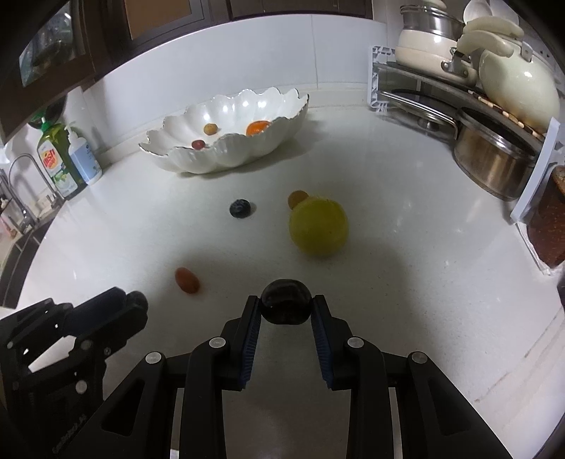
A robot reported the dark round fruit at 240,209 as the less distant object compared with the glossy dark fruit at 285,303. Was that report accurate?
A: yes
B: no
B: no
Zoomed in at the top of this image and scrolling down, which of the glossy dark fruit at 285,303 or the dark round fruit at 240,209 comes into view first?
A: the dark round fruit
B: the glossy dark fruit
A: the dark round fruit
